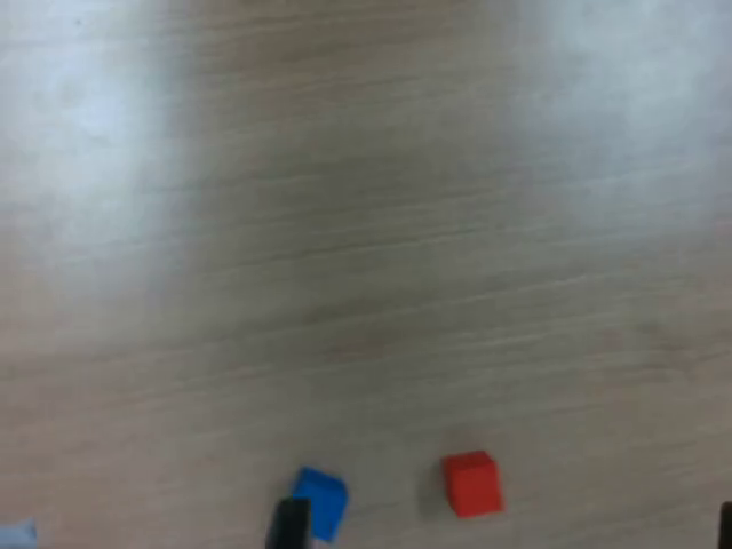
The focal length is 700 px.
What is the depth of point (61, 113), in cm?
36.5
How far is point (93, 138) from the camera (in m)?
0.367
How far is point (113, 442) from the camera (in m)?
0.374
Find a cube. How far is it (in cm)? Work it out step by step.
Location: (471, 474)
Endpoints: (468, 453), (478, 514)
Size in the image = sqrt((478 - 468)^2 + (514 - 453)^2) = 62 px
True size: about 3.2 cm
Depth = focal length * true size / size in the image = 700 * 3.2 / 62 = 36.1 cm
